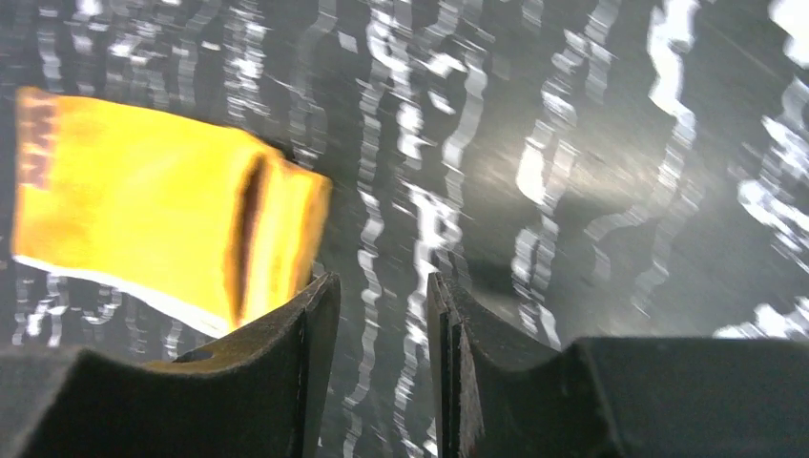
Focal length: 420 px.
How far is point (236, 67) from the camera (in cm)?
26.9
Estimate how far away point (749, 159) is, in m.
0.184
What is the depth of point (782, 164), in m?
0.180
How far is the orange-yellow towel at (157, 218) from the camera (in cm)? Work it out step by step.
Real span ~ 13.5 cm
Edges: (139, 298), (180, 117)
Span in pixels = sqrt((180 - 139)**2 + (298 - 117)**2) = 186 px
Distance = focal length * real span / span in pixels = 420 * 13.5 / 186 = 30.5 cm
